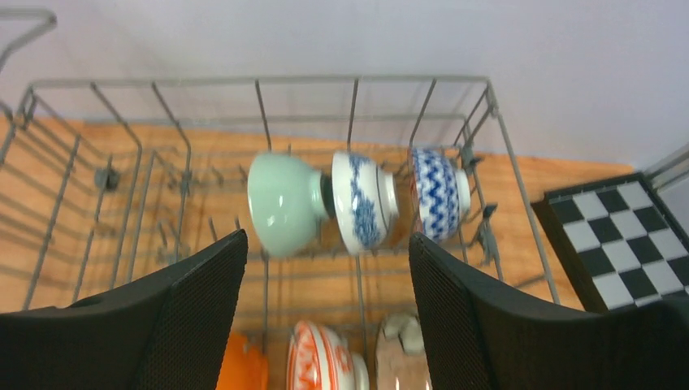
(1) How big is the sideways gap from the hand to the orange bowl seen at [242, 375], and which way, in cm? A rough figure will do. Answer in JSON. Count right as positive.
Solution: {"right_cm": -8}
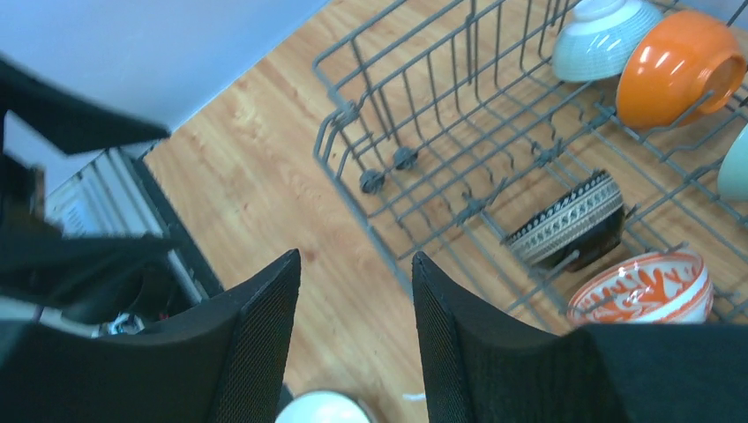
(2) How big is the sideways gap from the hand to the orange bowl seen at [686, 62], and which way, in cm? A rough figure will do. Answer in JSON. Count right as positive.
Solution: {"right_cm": 29}
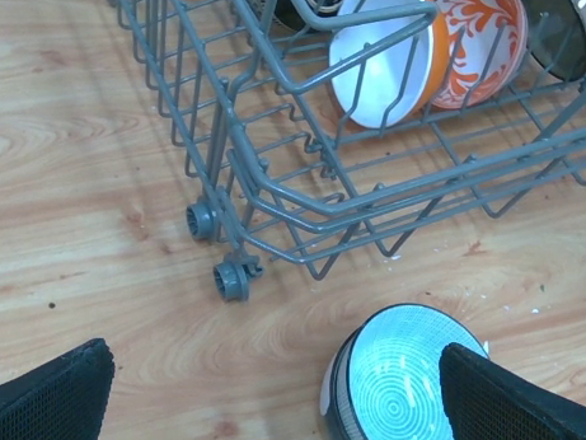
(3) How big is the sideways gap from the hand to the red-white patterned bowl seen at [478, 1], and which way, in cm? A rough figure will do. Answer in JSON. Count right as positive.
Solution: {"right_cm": 16}
